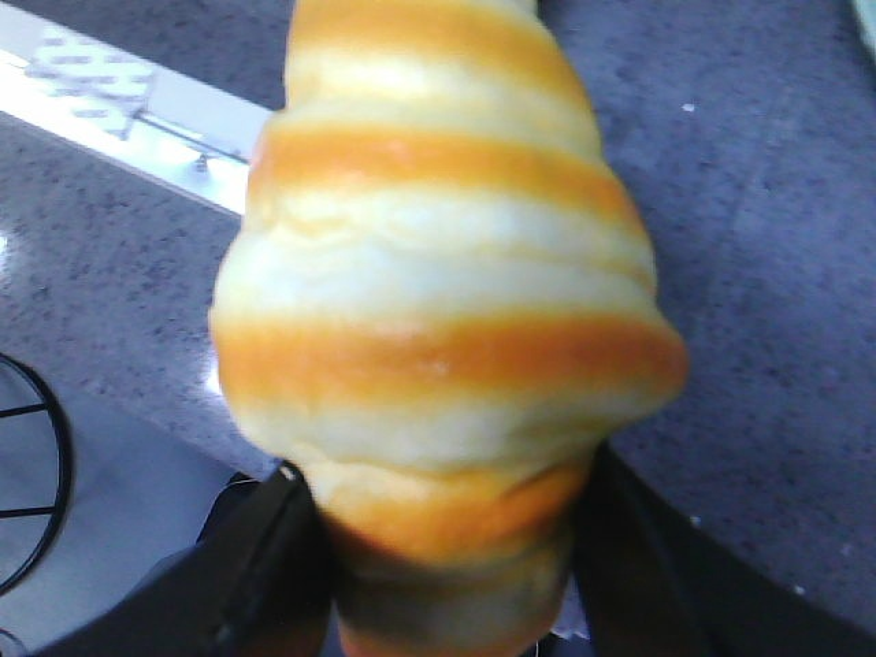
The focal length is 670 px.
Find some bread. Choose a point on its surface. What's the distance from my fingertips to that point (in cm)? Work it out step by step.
Where the fingertips would meet: at (451, 497), depth ≈ 11.7 cm
Bread: at (435, 320), depth ≈ 7.6 cm
Forward = object depth - fingertip depth = 7.6 - 11.7 = -4.1 cm
Right of the fingertips ≈ -0.3 cm
Down from the fingertips ≈ -3.1 cm
Distance = sqrt(forward^2 + right^2 + down^2) = sqrt((-4.1)^2 + (-0.3)^2 + (-3.1)^2) = 5.1 cm
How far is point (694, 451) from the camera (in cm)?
23.7
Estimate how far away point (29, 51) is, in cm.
25.7
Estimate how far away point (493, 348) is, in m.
0.077
